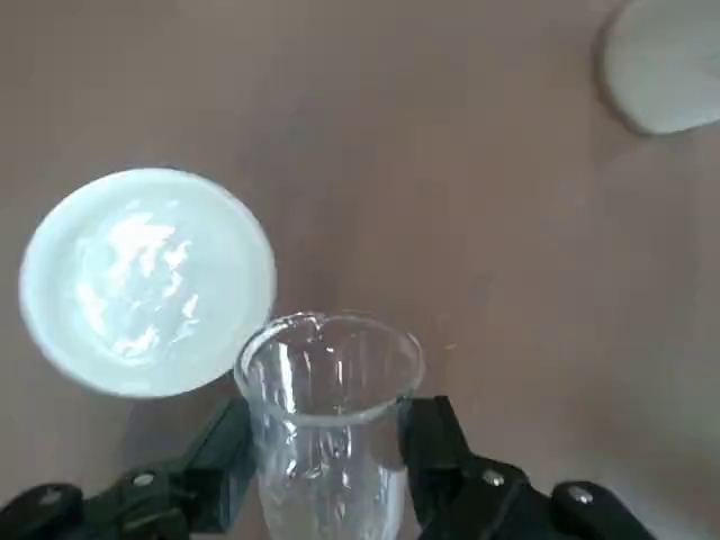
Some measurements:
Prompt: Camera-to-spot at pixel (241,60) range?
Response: 28.7 cm

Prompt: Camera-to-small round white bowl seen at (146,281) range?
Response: 25.0 cm

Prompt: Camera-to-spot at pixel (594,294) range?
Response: 39.7 cm

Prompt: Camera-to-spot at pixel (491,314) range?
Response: 35.4 cm

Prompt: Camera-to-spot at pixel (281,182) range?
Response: 29.5 cm

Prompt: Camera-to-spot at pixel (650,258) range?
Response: 42.7 cm

